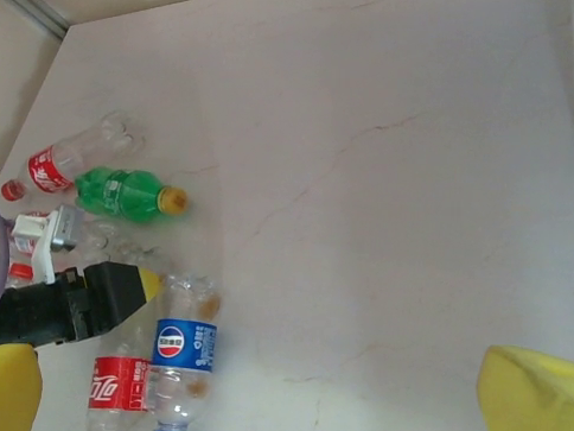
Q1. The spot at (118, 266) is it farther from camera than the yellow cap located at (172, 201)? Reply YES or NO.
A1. NO

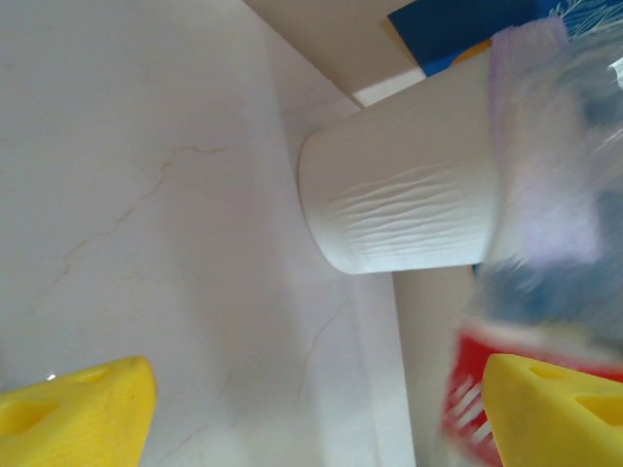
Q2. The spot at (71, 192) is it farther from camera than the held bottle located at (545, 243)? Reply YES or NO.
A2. NO

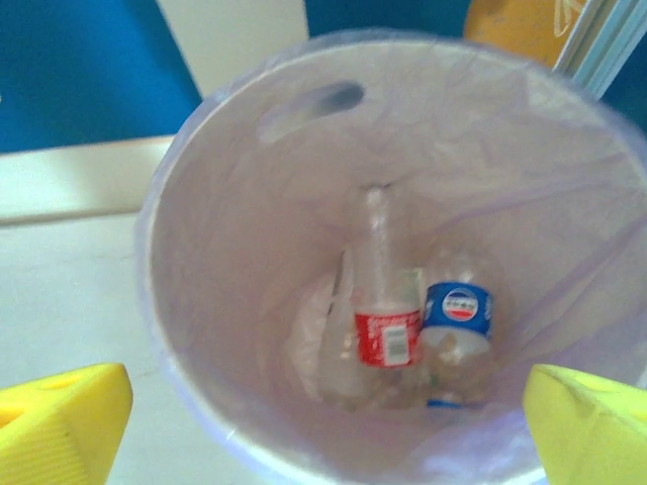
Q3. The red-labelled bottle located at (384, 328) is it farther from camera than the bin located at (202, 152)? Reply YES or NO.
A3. YES

